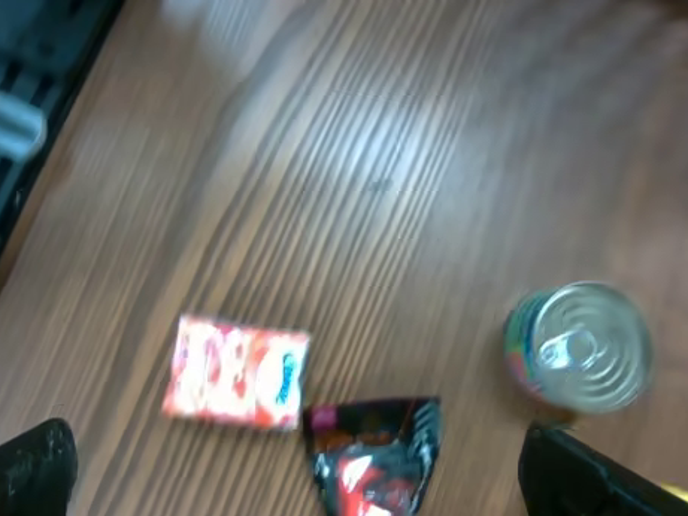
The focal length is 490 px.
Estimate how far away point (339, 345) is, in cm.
29.7
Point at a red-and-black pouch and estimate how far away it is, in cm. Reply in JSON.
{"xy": [373, 437], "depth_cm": 27.5}
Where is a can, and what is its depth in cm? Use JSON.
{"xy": [576, 336], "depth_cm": 28.0}
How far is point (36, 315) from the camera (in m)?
0.281
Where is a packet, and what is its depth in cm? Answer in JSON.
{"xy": [238, 363], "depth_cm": 26.1}
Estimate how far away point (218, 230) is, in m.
0.299
